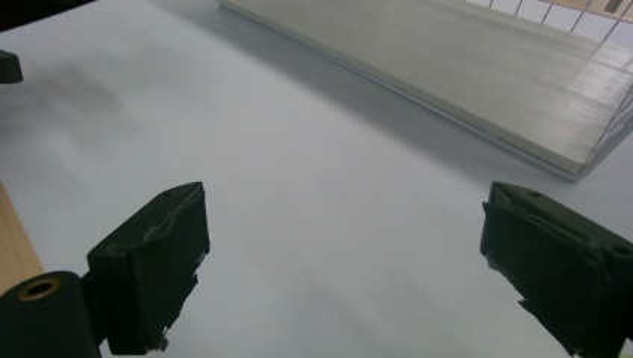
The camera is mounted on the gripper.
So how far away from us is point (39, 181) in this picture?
24.0 cm or so.
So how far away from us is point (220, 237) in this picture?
20.4 cm or so.
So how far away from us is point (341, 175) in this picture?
22.6 cm or so.
